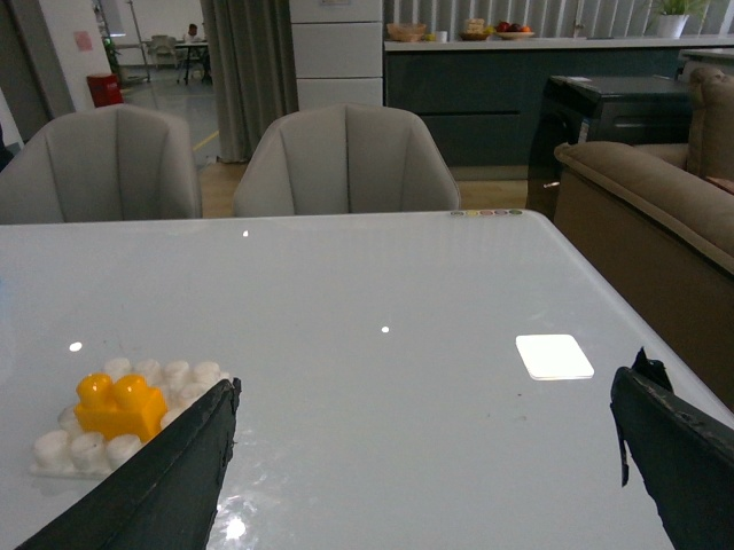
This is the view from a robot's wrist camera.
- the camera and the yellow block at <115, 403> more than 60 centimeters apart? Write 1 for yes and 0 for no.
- 0
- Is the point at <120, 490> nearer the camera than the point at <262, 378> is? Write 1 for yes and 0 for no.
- 1
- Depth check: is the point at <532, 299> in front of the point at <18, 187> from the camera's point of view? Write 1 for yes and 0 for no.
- 1
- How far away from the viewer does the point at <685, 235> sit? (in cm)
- Its depth is about 107.3 centimeters.
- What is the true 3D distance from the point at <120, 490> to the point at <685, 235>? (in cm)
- I'd say 128.7 centimeters.
